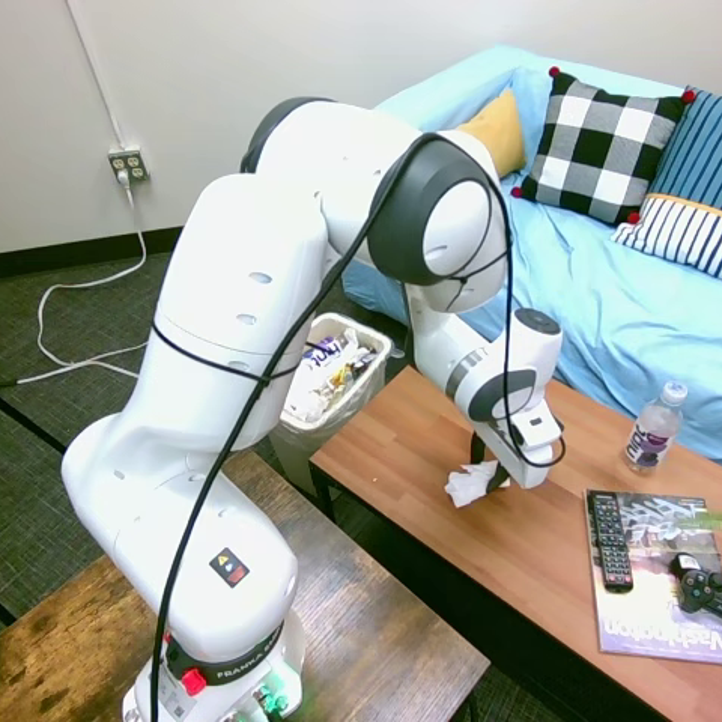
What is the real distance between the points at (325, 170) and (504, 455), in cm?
60.2
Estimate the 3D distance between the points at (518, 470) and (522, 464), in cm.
1.8
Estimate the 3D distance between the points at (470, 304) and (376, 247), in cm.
20.9
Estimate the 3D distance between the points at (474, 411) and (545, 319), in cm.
15.9
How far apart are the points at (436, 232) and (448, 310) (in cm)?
22.6
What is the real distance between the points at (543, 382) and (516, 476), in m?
0.159
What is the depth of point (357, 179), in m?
0.408
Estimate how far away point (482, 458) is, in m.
1.009
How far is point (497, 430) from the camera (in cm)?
92.0
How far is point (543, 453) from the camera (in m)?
0.855
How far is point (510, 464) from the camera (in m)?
0.901
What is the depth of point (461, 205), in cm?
39.4
